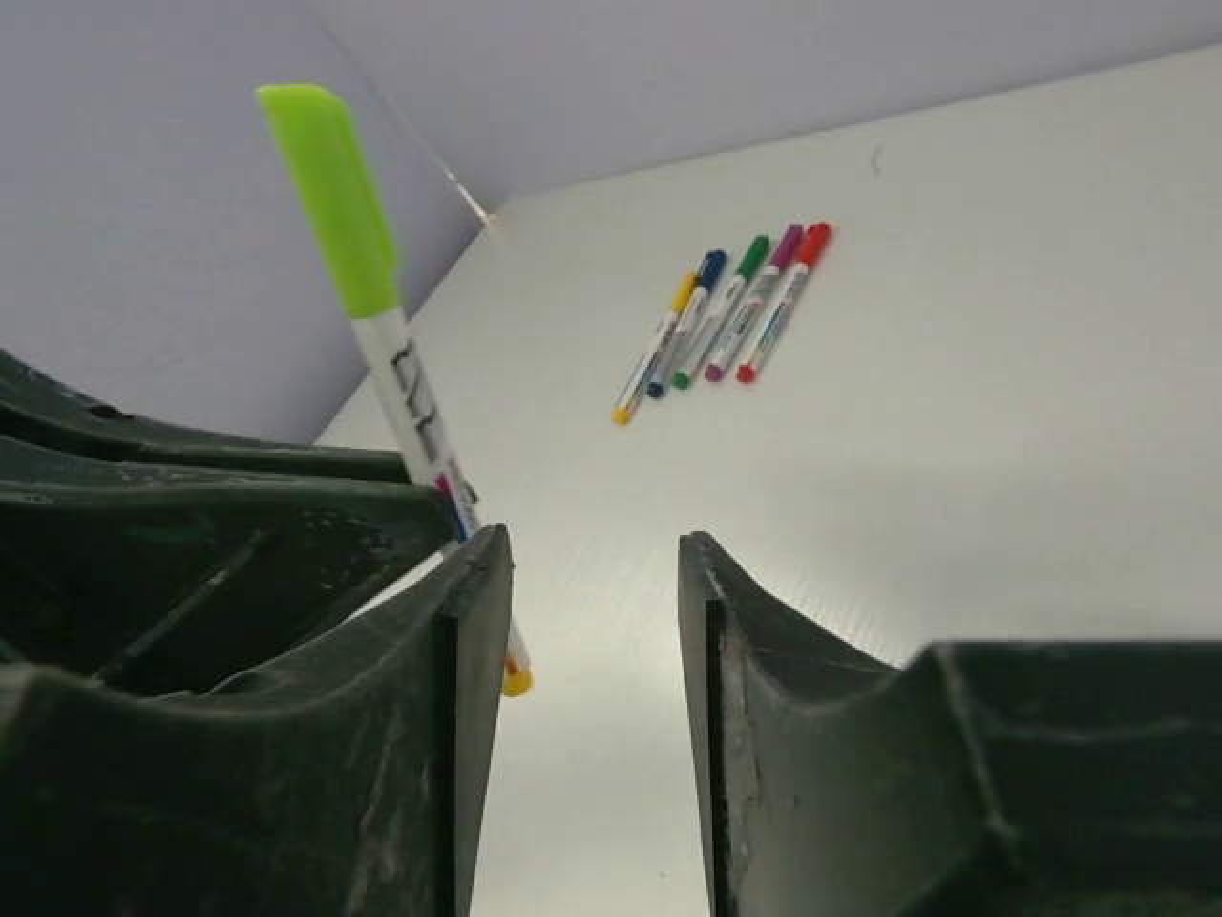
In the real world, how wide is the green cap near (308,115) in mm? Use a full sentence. The estimated width of the green cap near (308,115) is 13 mm.
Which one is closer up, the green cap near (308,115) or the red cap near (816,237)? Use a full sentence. Of the green cap near (308,115) and the red cap near (816,237), nearest the camera position is the green cap.
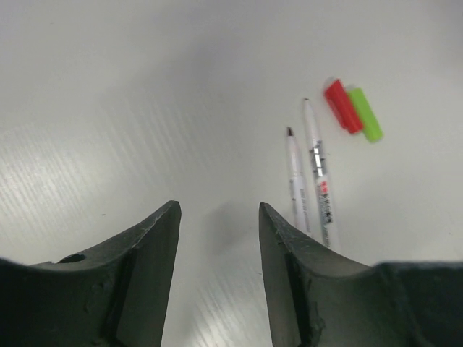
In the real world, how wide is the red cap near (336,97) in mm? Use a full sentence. The estimated width of the red cap near (336,97) is 13 mm.
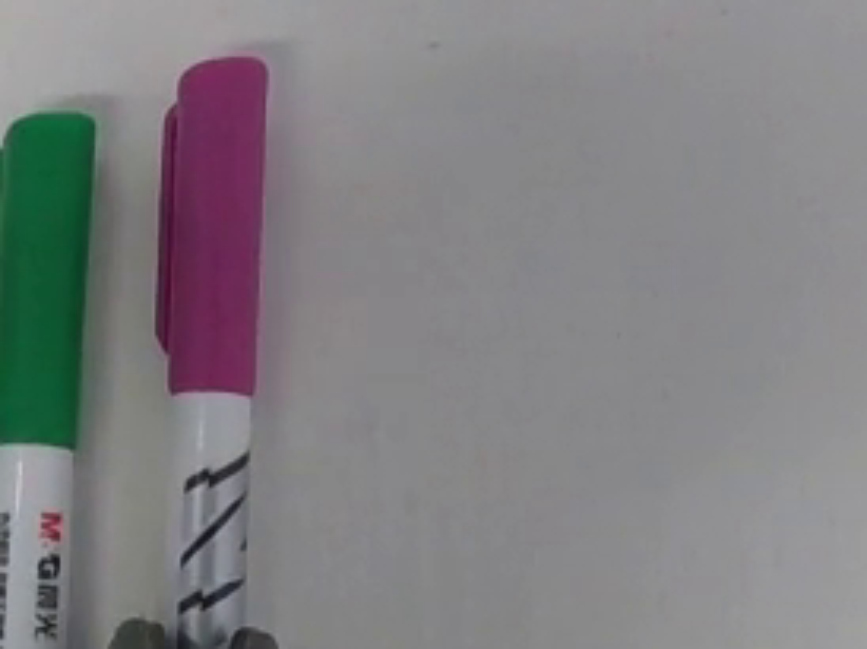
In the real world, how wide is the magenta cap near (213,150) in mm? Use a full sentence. The estimated width of the magenta cap near (213,150) is 13 mm.
